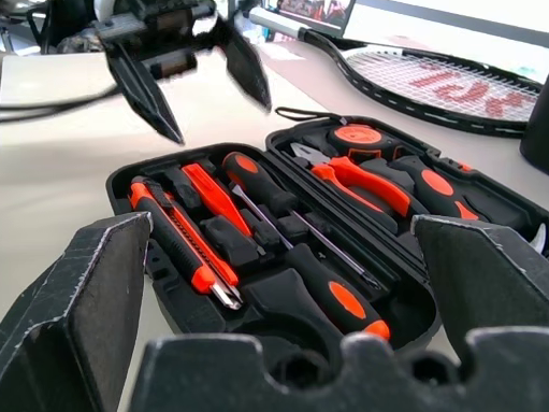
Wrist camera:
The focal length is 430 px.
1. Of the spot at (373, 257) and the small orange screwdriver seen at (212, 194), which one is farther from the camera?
The small orange screwdriver seen at (212, 194).
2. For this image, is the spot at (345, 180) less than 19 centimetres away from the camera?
No.
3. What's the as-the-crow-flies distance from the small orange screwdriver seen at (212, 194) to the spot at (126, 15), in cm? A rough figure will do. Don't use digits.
Fourteen centimetres.
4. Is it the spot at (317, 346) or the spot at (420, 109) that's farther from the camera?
The spot at (420, 109).
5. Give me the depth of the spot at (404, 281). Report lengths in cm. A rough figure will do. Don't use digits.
Twenty-seven centimetres.
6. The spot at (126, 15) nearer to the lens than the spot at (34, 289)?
No.
